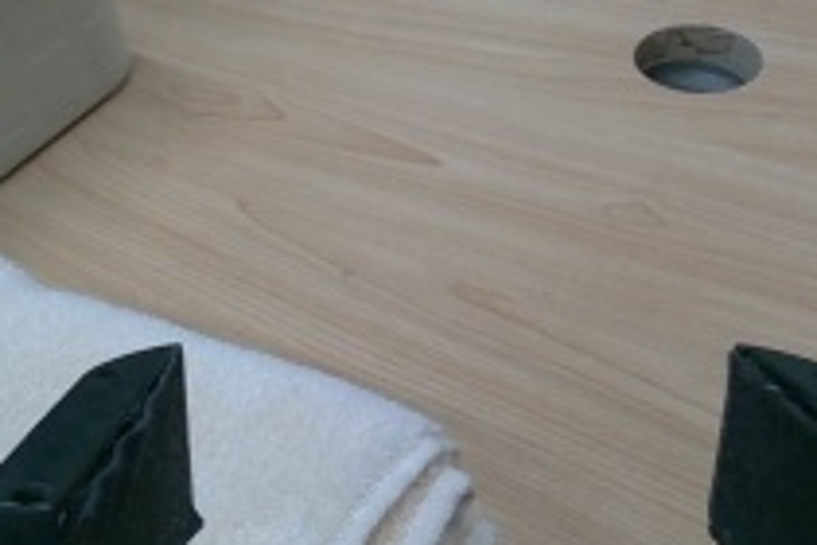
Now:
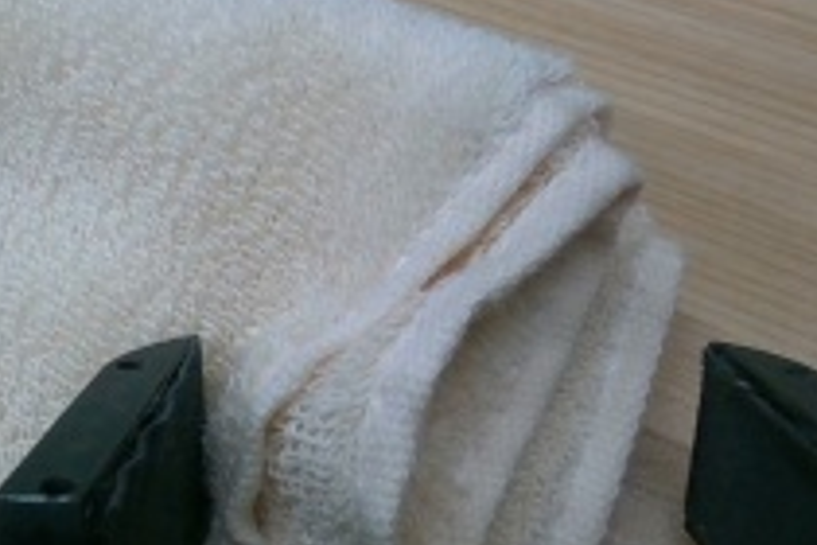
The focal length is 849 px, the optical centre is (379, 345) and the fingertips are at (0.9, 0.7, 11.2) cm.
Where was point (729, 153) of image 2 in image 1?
[534, 461]
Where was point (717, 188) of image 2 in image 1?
[526, 483]
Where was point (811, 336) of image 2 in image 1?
out of view
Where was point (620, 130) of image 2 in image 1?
[470, 444]
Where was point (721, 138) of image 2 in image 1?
[530, 451]
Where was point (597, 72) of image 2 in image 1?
[460, 402]
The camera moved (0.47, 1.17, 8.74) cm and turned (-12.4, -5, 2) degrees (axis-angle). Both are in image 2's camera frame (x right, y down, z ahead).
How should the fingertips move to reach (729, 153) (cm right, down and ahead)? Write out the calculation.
Match in image 1: (534, 461)
Lens distortion: small
Without the rotation = (534, 461) rotated by (12.4, 5, -2) degrees = (612, 270)
Parallax in x = 612 − 729 = -117 px
Pixels from centre = 612 − 379 = 233 px
Depth = (focal length × move right − pixels from centre × move ahead) ÷ parallax = (849 × 0.47 − 233 × 8.74) ÷ (-117) = (399.03 − 2036.42) ÷ (-117) = -1637.39 ÷ (-117) = 14.0 cm
Right of the camera = (x − centre x) × depth ÷ focal length = (729 − 379) × 14.0 ÷ 849 = 5.8 cm
Down from the camera = (y − centre y) × depth ÷ focal length = (153 − 345) × 14.0 ÷ 849 = -3.2 cm
From the fingertips = (right, down, depth) − fingertips = (5.8, -3.2, 14.0) − (0.9, 0.7, 11.2) = (4.9, -3.9, 2.8) cm
Between the fingers? no
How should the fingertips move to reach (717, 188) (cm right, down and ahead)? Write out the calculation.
Match in image 1: (526, 483)
Lens distortion: small
Without the rotation = (526, 483) rotated by (12.4, 5, -2) degrees = (603, 292)
Parallax in x = 603 − 717 = -114 px
Pixels from centre = 603 − 379 = 224 px
Depth = (focal length × move right − pixels from centre × move ahead) ÷ parallax = (849 × 0.47 − 224 × 8.74) ÷ (-114) = (399.03 − 1957.76) ÷ (-114) = -1558.73 ÷ (-114) = 13.7 cm
Right of the camera = (x − centre x) × depth ÷ focal length = (717 − 379) × 13.7 ÷ 849 = 5.5 cm
Down from the camera = (y − centre y) × depth ÷ focal length = (188 − 345) × 13.7 ÷ 849 = -2.5 cm
From the fingertips = (right, down, depth) − fingertips = (5.5, -2.5, 13.7) − (0.9, 0.7, 11.2) = (4.6, -3.2, 2.5) cm
Between the fingers? no
